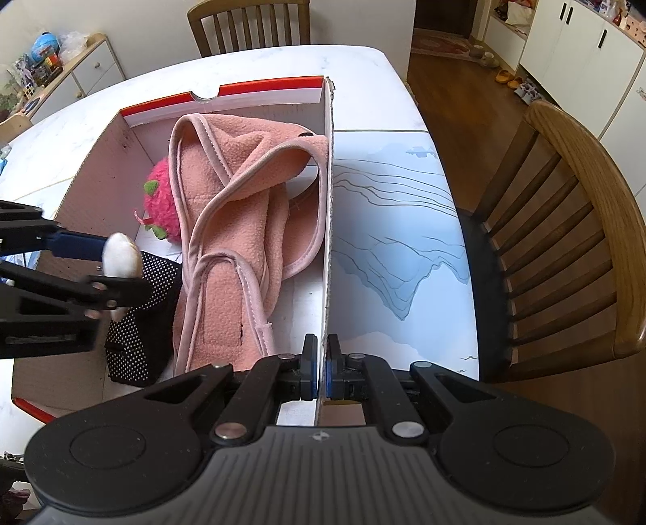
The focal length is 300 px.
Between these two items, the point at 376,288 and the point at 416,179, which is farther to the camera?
the point at 416,179

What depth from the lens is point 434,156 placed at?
0.30 m

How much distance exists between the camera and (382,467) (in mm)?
44

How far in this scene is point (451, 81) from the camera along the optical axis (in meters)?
1.60

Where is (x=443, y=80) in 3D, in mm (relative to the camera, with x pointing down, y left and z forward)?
(-1233, -802, 1599)

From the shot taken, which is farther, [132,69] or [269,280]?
[132,69]

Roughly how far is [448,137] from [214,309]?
150.2 cm

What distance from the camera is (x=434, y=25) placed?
1902 millimetres

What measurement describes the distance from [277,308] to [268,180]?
103 mm

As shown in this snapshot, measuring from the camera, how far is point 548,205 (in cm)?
38.3

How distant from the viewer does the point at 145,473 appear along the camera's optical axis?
0.04 m

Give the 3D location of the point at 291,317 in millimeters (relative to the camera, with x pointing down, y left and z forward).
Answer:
(40, 24, 228)

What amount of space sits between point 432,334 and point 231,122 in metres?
0.22

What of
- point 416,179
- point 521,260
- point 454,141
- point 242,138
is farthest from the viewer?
point 454,141

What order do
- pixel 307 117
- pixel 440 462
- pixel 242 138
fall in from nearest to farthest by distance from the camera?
pixel 440 462 → pixel 242 138 → pixel 307 117

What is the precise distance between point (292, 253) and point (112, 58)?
135.5 centimetres

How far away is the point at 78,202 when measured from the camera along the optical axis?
0.19 metres

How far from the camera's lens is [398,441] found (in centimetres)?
5.1

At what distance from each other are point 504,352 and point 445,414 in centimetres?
57.8

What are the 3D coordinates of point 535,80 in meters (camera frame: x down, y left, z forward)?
(-1.381, -1.574, 1.479)

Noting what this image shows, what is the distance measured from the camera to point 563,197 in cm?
35.3

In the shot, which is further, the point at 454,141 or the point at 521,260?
the point at 454,141

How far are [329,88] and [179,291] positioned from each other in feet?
0.64
